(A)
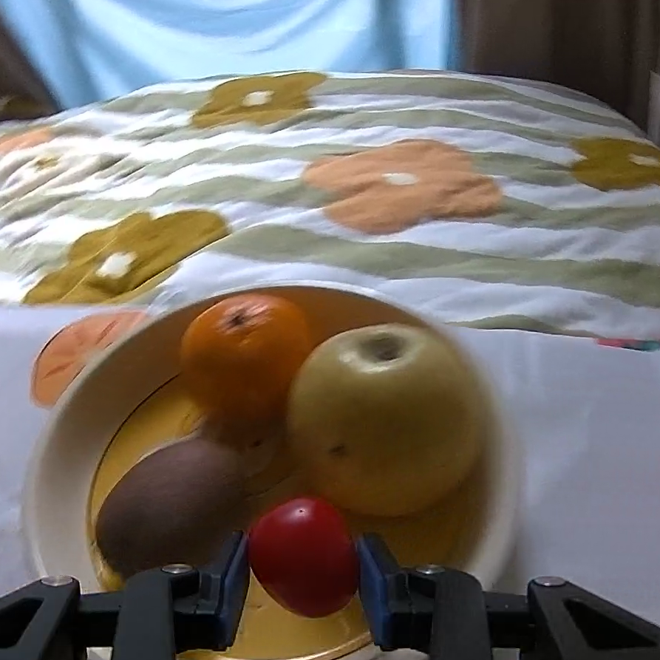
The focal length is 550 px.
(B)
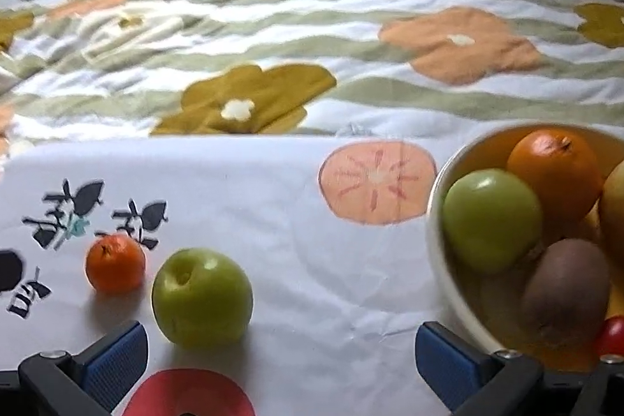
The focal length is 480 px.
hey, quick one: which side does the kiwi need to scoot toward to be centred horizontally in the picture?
left

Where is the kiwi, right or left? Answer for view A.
left

